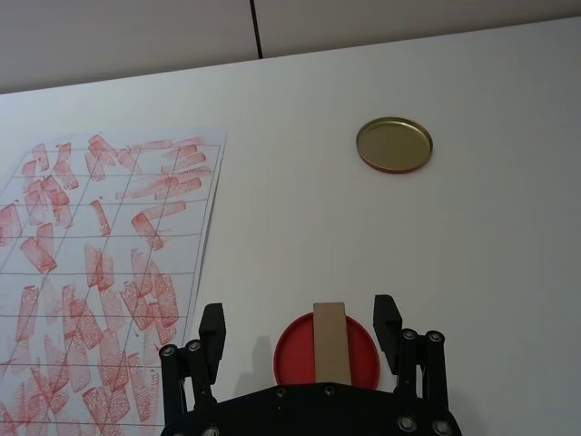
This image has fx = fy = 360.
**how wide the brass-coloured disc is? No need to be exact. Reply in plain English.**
It's about 0.07 m across.

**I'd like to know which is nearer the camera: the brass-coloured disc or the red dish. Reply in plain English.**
The red dish, I think.

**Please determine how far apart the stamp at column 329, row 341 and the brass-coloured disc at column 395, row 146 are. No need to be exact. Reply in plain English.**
The distance is about 0.19 m.

